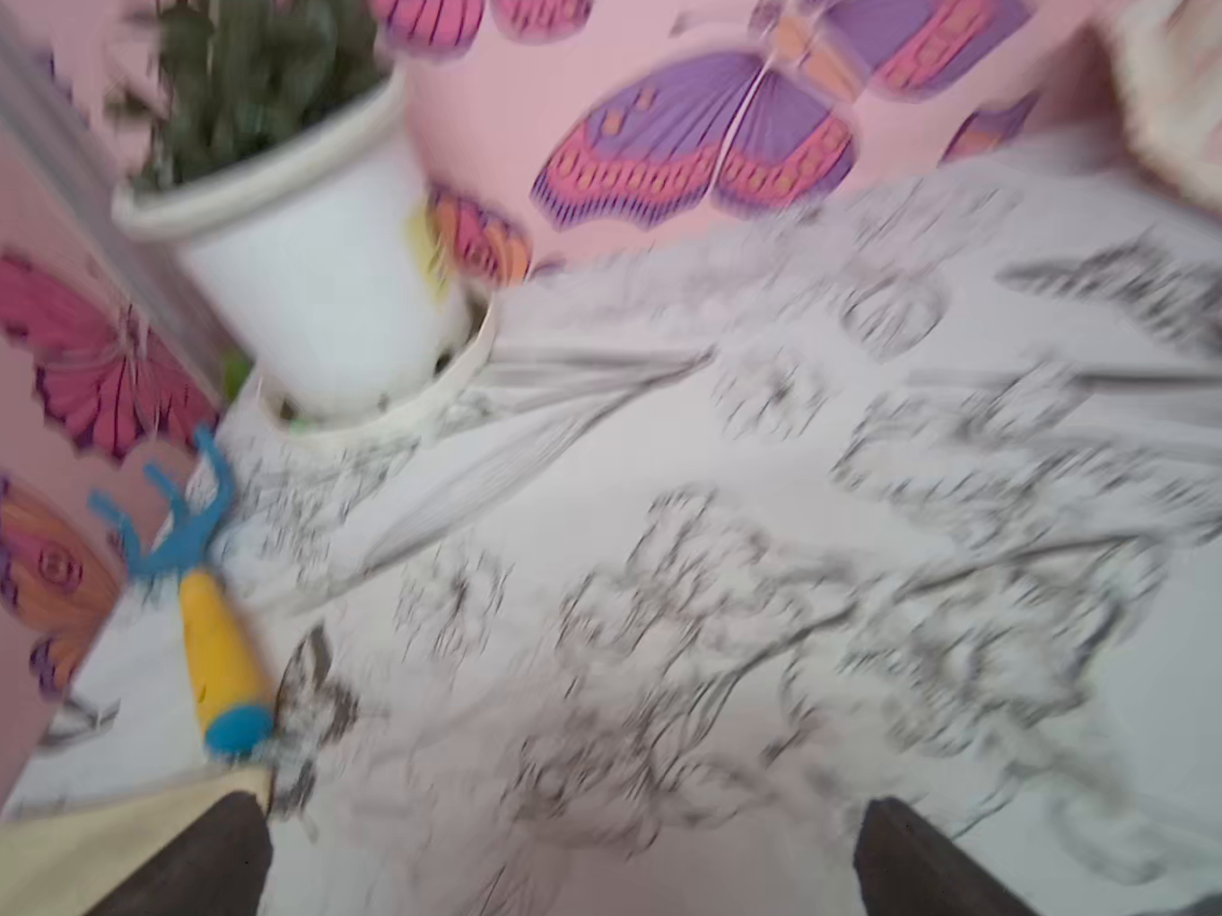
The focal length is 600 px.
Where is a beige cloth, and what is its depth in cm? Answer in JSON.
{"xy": [39, 869], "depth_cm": 22.7}
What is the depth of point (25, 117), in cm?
39.2
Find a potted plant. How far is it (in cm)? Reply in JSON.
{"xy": [279, 186], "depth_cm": 26.8}
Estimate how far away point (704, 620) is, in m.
0.225
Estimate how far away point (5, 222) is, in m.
0.383
